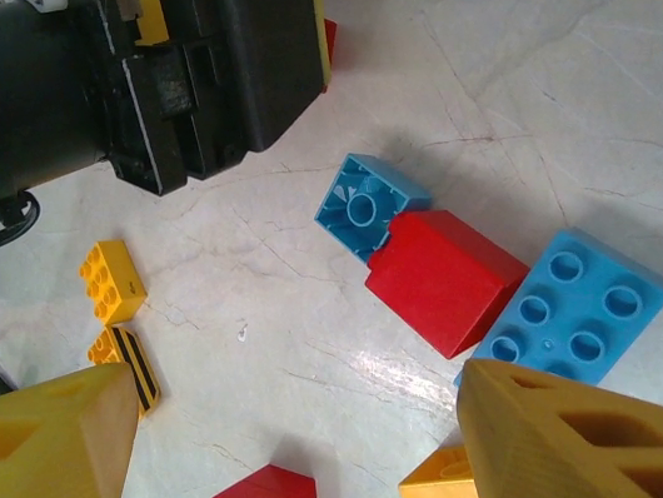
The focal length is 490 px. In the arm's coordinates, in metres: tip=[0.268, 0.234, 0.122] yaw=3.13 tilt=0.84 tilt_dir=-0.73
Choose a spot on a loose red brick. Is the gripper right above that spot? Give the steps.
Loose red brick: at (443, 277)
Where the gripper would land: (458, 323)
Error right in the picture: about -0.004 m
Error up in the picture: about 0.014 m
Picture right, in the arm's axes = (cos(yaw), sin(yaw)) = (cos(3.13), sin(3.13)) = (-1.000, 0.012)
Picture up, in the arm's axes = (-sin(yaw), cos(yaw)) = (-0.012, -1.000)
Move = error right * picture right + error up * picture up = -0.004 * (-1.000, 0.012) + 0.014 * (-0.012, -1.000) = (0.004, -0.014) m
Target = tip + move = (0.268, 0.234) + (0.004, -0.014) = (0.272, 0.220) m
Length of the move = sqrt(0.004^2 + (-0.014)^2) = 0.015 m
Lined up (within 0.02 m)? 0.015 < 0.02, so yes
